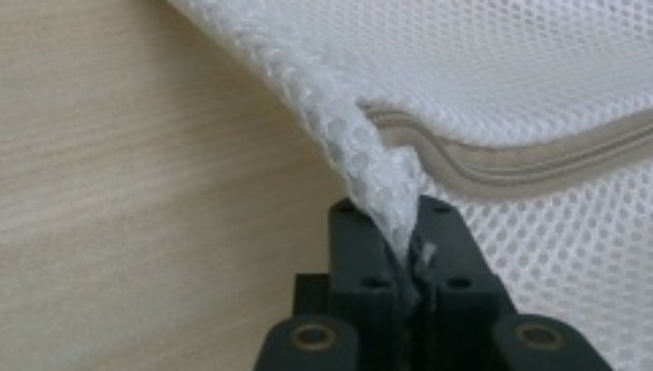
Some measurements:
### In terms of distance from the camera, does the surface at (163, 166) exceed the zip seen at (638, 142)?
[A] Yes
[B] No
B

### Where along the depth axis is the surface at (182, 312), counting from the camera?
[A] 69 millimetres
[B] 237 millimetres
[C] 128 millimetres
C

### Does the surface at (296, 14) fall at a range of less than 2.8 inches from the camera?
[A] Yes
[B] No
B

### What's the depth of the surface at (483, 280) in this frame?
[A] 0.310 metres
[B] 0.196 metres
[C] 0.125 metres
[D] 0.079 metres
D

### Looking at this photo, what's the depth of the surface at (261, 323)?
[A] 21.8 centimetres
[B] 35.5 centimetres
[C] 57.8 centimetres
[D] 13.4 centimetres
D

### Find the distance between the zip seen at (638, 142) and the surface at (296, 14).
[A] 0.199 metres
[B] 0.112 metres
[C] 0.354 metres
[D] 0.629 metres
B

